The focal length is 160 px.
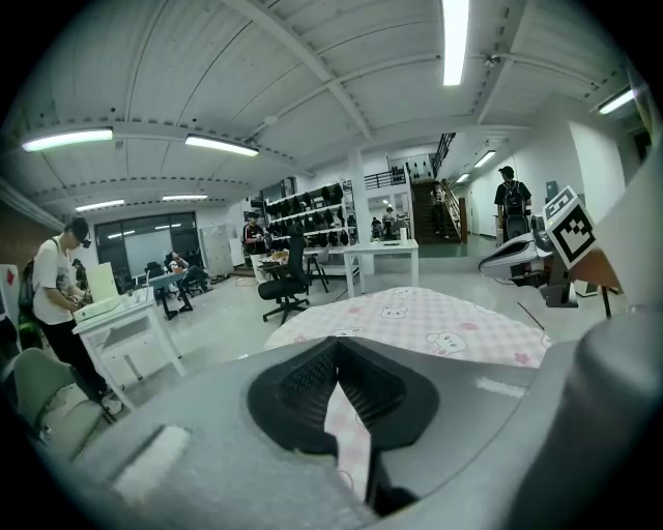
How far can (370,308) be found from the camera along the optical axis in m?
0.497

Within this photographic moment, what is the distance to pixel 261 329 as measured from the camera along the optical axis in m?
1.650

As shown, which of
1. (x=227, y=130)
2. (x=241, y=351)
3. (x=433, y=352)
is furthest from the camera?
(x=227, y=130)

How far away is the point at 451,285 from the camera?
202.1 centimetres

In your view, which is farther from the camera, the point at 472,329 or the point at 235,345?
the point at 235,345

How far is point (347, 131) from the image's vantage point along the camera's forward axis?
7.903 ft

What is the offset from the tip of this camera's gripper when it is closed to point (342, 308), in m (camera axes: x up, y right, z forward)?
(-0.110, 0.023, 0.413)

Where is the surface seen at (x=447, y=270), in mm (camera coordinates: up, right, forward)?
(-178, 2205, 2641)

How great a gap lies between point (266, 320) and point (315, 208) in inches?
83.58

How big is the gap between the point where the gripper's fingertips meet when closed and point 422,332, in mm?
332

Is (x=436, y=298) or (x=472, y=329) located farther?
(x=436, y=298)

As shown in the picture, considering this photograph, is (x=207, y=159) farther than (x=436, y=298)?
Yes

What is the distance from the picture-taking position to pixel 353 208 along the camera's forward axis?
3.073m

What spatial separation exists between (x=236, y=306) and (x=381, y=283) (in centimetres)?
248.2

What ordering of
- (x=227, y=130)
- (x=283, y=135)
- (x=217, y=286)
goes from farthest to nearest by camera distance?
(x=217, y=286), (x=283, y=135), (x=227, y=130)

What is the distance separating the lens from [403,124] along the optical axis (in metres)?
2.088

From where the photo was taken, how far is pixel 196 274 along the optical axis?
3109mm

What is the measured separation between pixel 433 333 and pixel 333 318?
0.286m

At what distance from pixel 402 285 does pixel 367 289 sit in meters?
0.583

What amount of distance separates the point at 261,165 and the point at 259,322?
3.391 meters

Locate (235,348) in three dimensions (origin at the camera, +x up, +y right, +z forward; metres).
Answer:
(-0.889, -0.997, 1.321)

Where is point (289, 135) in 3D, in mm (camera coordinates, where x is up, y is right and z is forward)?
(2248, -776, 2266)

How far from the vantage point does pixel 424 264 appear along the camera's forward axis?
2.888 meters

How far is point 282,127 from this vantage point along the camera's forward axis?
79.77 inches

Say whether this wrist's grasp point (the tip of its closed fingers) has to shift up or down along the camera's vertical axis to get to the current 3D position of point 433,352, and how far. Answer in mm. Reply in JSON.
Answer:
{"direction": "down", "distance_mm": 137}

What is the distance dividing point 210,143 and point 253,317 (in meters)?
2.464

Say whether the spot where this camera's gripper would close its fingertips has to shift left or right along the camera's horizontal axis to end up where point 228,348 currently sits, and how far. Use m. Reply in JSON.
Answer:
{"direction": "left", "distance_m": 1.092}
